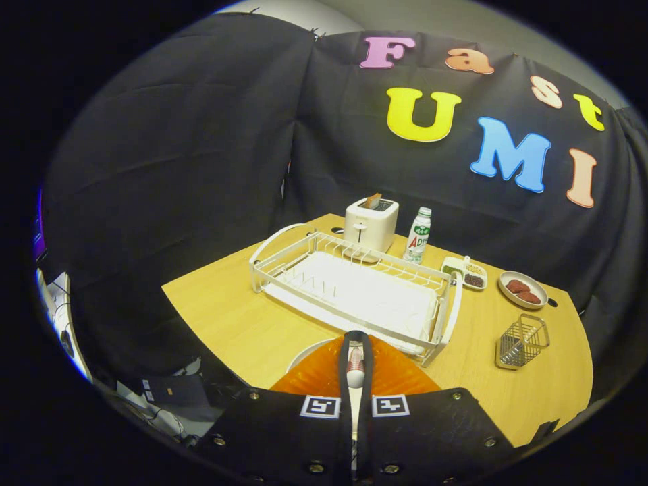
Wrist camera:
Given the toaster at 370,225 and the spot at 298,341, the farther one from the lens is the toaster at 370,225.
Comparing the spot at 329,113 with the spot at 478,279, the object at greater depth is the spot at 329,113.
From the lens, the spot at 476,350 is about 30 cm away.
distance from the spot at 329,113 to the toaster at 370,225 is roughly 72 cm
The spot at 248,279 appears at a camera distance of 53 cm.
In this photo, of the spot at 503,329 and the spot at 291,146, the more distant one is the spot at 291,146.
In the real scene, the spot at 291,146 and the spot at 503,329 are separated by 116 cm, point to point.
